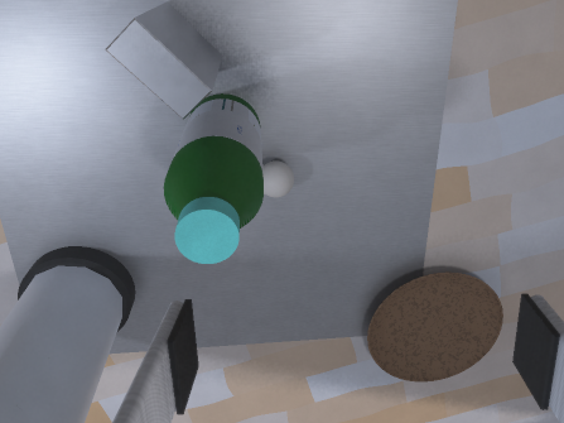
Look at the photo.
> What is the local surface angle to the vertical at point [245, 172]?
25°
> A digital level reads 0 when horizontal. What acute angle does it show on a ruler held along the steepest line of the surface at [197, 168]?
65°
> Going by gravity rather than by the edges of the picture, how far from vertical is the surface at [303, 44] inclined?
90°
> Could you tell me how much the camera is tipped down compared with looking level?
61°
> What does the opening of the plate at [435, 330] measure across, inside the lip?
5 inches
